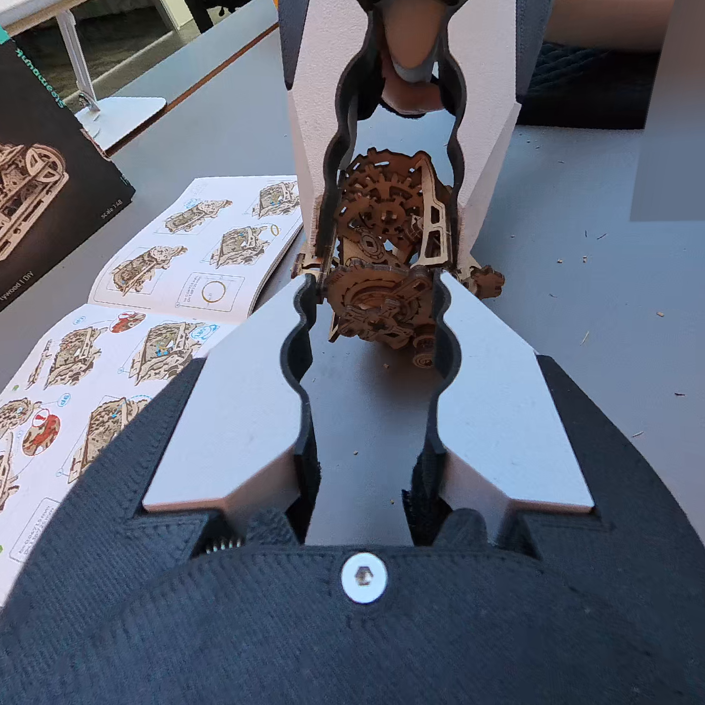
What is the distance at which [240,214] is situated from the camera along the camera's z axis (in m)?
0.30

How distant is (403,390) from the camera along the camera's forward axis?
0.19 meters

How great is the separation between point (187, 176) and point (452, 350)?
1.199 ft

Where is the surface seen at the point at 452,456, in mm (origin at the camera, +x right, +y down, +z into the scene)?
(19, 18, 71)

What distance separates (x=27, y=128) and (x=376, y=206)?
0.30m

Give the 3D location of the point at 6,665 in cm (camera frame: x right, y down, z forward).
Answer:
(-4.1, 3.7, 5.4)

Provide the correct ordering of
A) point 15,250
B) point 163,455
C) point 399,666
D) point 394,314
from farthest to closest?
point 15,250
point 394,314
point 163,455
point 399,666

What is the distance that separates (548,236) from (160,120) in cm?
47.9

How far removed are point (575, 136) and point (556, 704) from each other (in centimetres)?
31.6

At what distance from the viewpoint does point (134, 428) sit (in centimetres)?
8.1

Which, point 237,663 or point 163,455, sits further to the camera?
point 163,455

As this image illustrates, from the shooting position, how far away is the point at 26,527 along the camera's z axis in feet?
0.67

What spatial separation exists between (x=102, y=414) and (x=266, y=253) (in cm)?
13.2

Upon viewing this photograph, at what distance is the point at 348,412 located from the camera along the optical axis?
0.631 feet

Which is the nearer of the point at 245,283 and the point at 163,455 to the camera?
the point at 163,455

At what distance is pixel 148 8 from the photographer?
440.5 centimetres

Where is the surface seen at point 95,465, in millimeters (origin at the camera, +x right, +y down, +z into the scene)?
(-45, 19, 75)

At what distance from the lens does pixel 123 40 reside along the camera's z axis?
4.02 metres

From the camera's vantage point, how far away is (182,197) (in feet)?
1.12

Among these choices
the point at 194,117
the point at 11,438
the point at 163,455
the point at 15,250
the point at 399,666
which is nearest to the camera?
the point at 399,666

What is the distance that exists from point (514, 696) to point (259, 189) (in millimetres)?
339

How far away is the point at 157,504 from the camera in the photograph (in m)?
0.07

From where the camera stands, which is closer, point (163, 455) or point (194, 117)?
point (163, 455)
